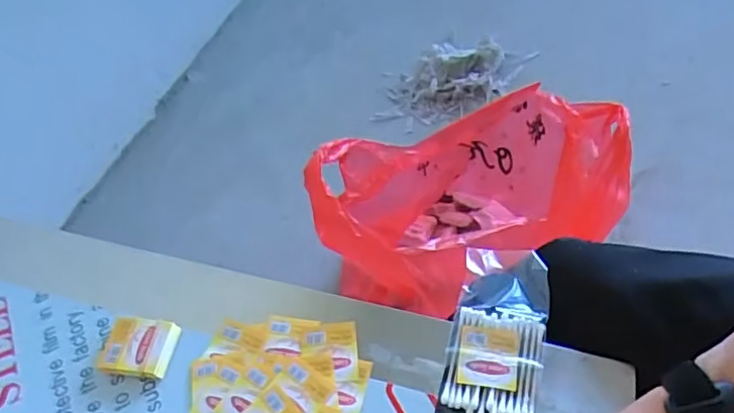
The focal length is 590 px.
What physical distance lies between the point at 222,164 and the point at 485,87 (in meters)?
0.575

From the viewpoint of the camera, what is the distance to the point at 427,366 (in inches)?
16.39

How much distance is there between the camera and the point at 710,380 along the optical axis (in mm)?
309

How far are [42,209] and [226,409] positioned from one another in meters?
0.938

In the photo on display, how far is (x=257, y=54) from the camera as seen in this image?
1526mm

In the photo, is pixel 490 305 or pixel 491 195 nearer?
pixel 490 305

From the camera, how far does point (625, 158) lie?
73.6 cm

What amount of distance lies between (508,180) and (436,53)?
0.463m

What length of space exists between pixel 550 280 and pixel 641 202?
778mm

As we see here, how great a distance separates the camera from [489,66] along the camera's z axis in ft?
4.274

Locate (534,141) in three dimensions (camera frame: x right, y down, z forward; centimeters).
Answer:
(25.7, -9.9, 90.5)

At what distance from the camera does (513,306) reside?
1.414 ft

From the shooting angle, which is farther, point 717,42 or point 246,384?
point 717,42

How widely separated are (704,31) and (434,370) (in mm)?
1274

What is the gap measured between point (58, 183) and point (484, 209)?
830 mm

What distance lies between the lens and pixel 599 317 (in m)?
0.413

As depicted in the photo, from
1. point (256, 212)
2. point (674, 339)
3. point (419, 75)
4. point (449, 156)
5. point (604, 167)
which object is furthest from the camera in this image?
point (419, 75)

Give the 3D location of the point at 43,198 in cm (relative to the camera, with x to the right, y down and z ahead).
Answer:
(-63.0, -1.6, 117.7)

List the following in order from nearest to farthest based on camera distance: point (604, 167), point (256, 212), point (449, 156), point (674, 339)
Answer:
point (674, 339), point (604, 167), point (449, 156), point (256, 212)

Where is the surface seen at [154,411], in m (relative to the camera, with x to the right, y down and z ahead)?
(-0.144, 0.140, 0.411)

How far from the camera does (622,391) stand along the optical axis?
1.277ft

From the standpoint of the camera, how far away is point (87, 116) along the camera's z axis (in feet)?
4.119
